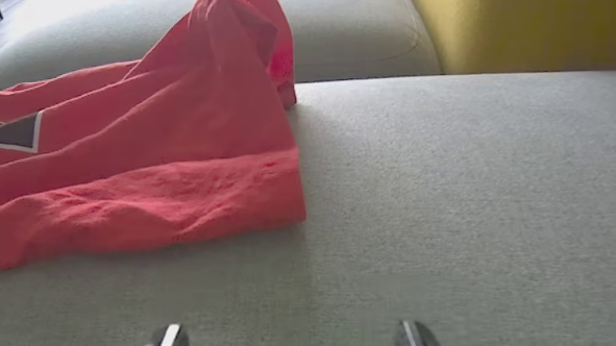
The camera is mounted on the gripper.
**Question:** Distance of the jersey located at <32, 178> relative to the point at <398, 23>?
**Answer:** 0.497 metres

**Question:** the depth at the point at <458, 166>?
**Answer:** 0.281 metres

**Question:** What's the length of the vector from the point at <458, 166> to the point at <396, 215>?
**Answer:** 0.057 metres

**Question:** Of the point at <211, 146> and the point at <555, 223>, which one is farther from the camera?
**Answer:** the point at <211, 146>

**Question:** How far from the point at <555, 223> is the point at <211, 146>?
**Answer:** 0.170 metres

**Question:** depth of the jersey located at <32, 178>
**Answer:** 0.253 metres

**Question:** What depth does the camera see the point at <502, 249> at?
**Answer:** 0.221 metres

